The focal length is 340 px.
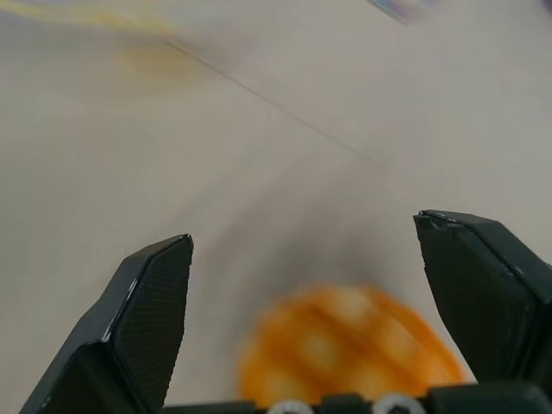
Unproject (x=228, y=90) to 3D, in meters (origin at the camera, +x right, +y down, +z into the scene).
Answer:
(-0.025, -0.070, 0.209)

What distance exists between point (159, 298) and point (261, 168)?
0.367ft

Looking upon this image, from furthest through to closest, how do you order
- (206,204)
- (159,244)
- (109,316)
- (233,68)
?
(233,68)
(206,204)
(159,244)
(109,316)

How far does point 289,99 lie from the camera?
0.702 feet

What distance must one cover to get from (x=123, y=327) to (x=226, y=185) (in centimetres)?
11.1

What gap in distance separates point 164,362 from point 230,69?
0.618 feet

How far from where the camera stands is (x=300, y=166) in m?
0.19

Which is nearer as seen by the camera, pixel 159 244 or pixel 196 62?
pixel 159 244

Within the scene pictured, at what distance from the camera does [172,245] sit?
0.300 feet

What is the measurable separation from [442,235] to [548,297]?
0.03m

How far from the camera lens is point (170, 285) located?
0.281 feet

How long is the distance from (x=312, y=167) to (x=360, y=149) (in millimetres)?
36

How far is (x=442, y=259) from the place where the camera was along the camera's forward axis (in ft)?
0.28

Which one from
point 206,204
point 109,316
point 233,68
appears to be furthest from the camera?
point 233,68

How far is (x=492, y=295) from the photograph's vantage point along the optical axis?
64 millimetres

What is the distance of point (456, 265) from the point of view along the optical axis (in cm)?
7.7

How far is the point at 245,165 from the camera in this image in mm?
179

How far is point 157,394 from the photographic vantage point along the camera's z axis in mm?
71

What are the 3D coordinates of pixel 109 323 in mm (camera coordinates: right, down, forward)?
(-29, 21, 61)

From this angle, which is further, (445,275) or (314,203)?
(314,203)

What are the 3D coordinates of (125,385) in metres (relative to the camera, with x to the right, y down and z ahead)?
(-0.026, 0.033, 0.061)

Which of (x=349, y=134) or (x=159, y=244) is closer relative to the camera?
(x=159, y=244)
